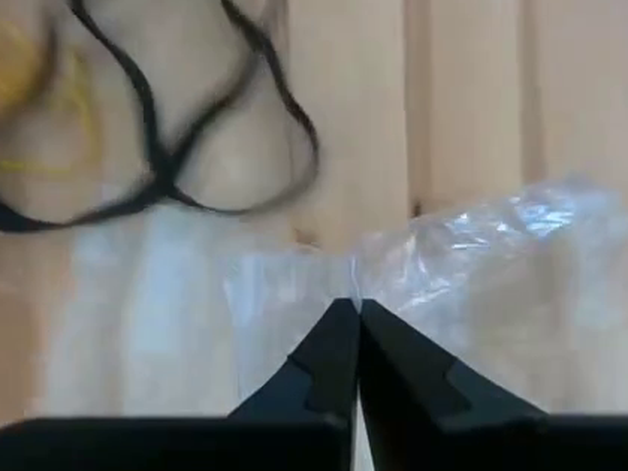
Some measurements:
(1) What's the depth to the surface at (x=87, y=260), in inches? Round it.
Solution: 7
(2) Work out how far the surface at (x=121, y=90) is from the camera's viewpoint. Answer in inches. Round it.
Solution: 7
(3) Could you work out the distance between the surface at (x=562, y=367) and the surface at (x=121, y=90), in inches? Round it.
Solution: 8
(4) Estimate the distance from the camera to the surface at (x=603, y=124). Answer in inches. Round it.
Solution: 7
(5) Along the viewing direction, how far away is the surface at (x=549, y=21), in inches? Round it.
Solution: 7
